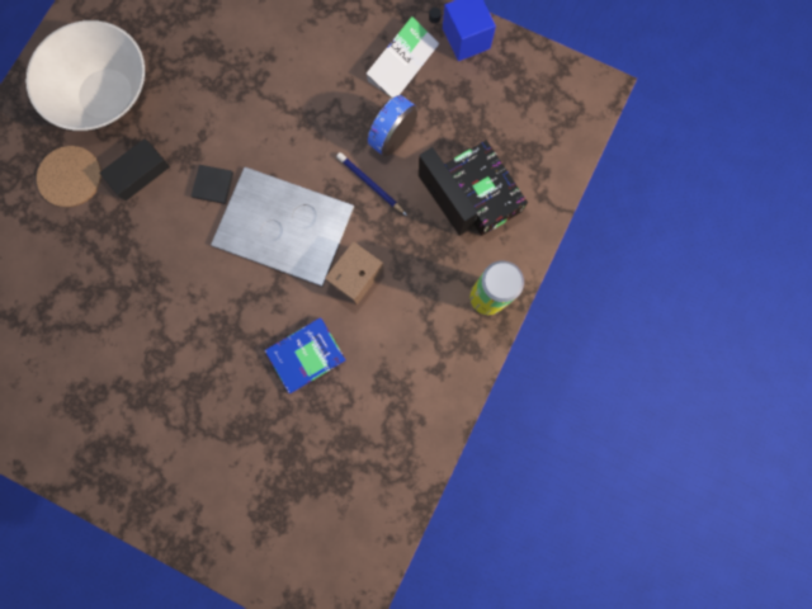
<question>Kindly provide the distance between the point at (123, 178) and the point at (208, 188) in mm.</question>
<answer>123 mm.</answer>
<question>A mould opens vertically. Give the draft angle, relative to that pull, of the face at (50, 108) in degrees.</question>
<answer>38°.</answer>
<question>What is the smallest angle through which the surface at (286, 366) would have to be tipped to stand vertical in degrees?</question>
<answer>90°.</answer>
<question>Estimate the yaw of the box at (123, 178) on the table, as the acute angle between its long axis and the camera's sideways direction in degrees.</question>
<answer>40°.</answer>
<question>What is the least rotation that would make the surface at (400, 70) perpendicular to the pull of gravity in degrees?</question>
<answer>22°.</answer>
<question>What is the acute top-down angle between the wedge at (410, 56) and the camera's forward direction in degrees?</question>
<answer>37°.</answer>
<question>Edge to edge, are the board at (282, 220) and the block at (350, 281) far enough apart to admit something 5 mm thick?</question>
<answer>Yes.</answer>
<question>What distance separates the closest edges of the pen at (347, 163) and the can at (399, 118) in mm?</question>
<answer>38 mm.</answer>
